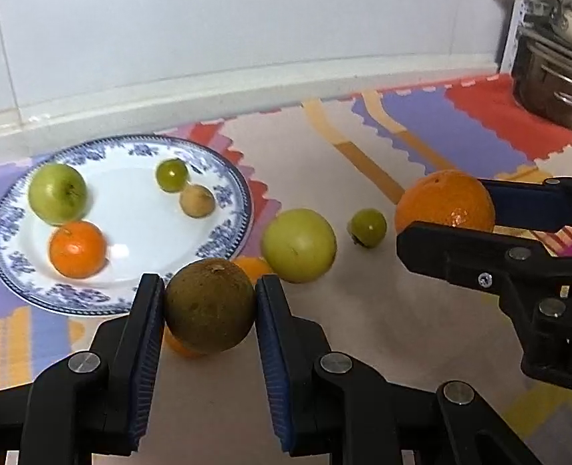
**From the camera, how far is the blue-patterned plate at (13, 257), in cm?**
25.7 cm

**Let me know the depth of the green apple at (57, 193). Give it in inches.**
10.9 in

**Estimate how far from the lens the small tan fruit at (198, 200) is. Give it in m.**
0.312 m

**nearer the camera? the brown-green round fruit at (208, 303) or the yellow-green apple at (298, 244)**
the brown-green round fruit

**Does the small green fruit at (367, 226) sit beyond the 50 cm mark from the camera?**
no

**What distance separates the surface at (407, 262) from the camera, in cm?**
14.8 cm

